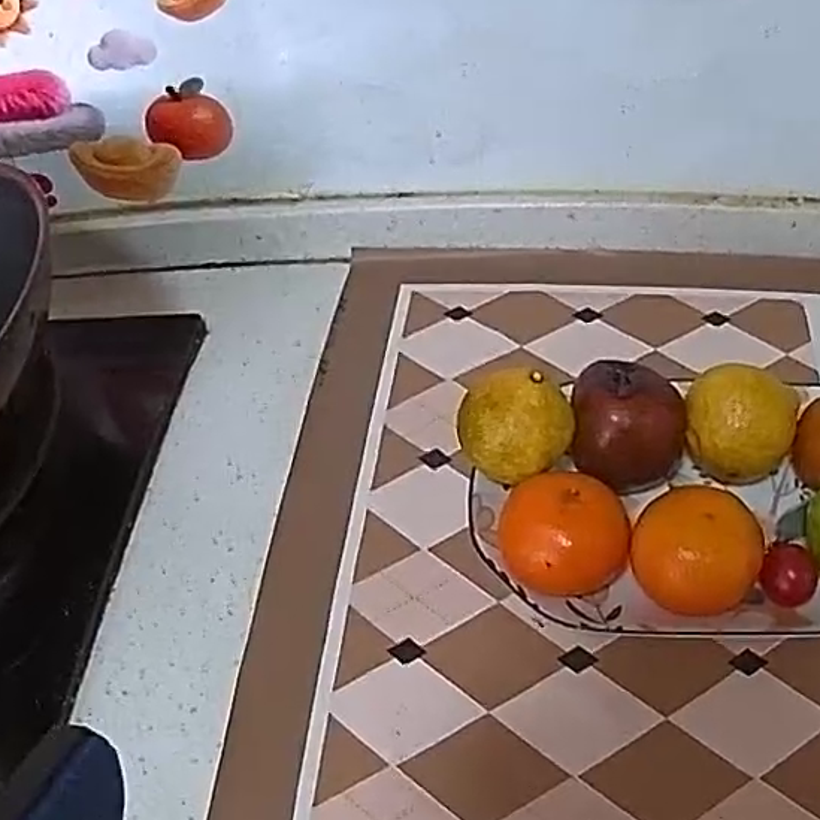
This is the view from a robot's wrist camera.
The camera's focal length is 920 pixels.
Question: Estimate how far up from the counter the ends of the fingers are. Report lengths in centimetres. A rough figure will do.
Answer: Around 28 centimetres.

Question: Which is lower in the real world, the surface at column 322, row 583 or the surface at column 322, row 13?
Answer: The surface at column 322, row 583.

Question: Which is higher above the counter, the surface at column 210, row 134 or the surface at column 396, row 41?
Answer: The surface at column 396, row 41.

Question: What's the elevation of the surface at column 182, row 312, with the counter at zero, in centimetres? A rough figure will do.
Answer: Around 0 centimetres.

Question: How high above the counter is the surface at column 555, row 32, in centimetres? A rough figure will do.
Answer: Around 16 centimetres.

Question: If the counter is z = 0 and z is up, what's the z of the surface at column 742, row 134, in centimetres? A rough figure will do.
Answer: Around 9 centimetres.

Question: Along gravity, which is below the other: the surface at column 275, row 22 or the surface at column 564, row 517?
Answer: The surface at column 564, row 517.

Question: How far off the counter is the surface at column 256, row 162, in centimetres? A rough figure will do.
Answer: Around 8 centimetres.

